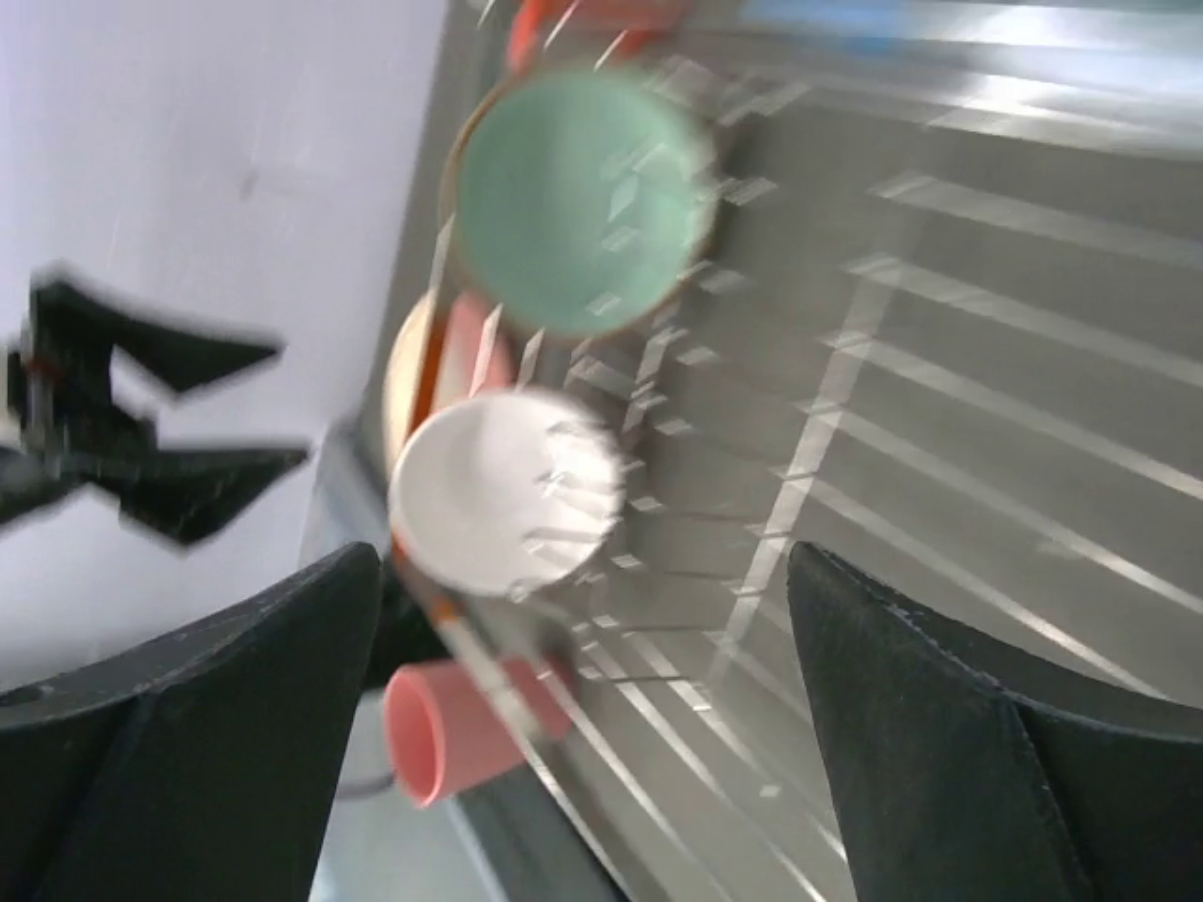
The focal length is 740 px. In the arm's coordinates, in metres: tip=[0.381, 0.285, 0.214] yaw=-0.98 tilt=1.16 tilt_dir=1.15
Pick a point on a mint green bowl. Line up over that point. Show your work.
Mint green bowl: at (578, 177)
Going straight down, the gripper lands at: (992, 519)
Offset right in the image ≈ -0.149 m
Offset up in the image ≈ 0.153 m
Image right, in the arm's axes = (cos(yaw), sin(yaw)) = (cos(-0.98), sin(-0.98)) = (0.557, -0.830)
Image up, in the arm's axes = (-sin(yaw), cos(yaw)) = (0.830, 0.557)
Move = offset right × image right + offset up × image up = -0.149 × (0.557, -0.830) + 0.153 × (0.830, 0.557) = (0.044, 0.209) m
New position = tip + move = (0.381, 0.285) + (0.044, 0.209) = (0.425, 0.494) m
Length of the move = √(0.044² + 0.209²) = 0.214 m
Lined up already (within 0.02 m)? 0.214 ≥ 0.02, so no
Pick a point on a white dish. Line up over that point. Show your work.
White dish: at (508, 480)
Going straight down, the gripper lands at: (992, 519)
Offset right in the image ≈ -0.224 m
Offset up in the image ≈ 0.012 m
Image right, in the arm's axes = (cos(yaw), sin(yaw)) = (cos(-0.98), sin(-0.98)) = (0.557, -0.830)
Image up, in the arm's axes = (-sin(yaw), cos(yaw)) = (0.830, 0.557)
Move = offset right × image right + offset up × image up = -0.224 × (0.557, -0.830) + 0.012 × (0.830, 0.557) = (-0.115, 0.193) m
New position = tip + move = (0.381, 0.285) + (-0.115, 0.193) = (0.266, 0.478) m
Length of the move = √((-0.115)² + 0.193²) = 0.225 m
Lined up already (within 0.02 m)? 0.225 ≥ 0.02, so no
